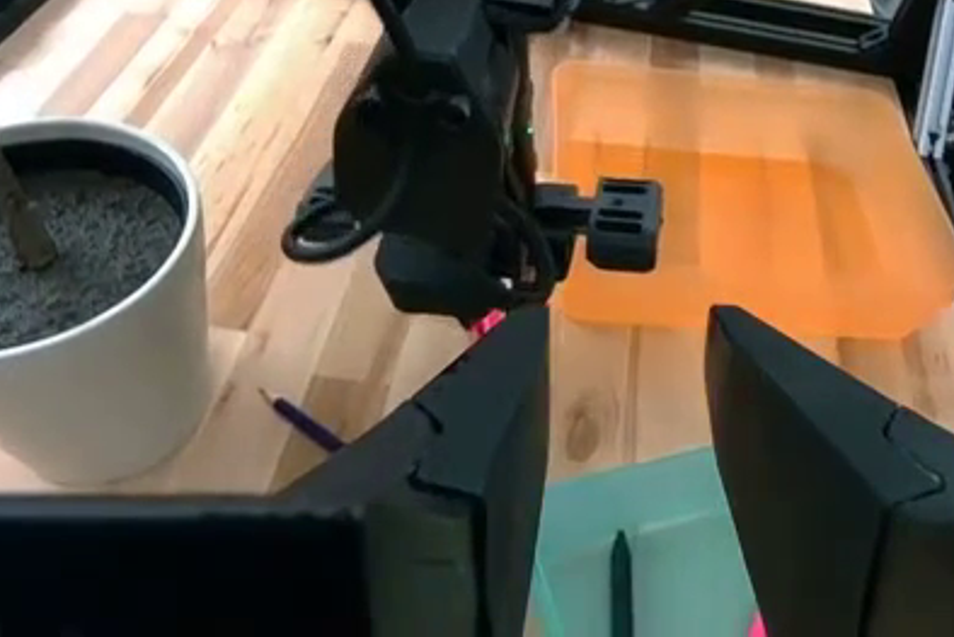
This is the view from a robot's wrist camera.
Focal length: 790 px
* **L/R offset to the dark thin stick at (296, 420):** 16 centimeters to the left.
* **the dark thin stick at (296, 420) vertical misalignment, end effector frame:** 19 centimeters down.
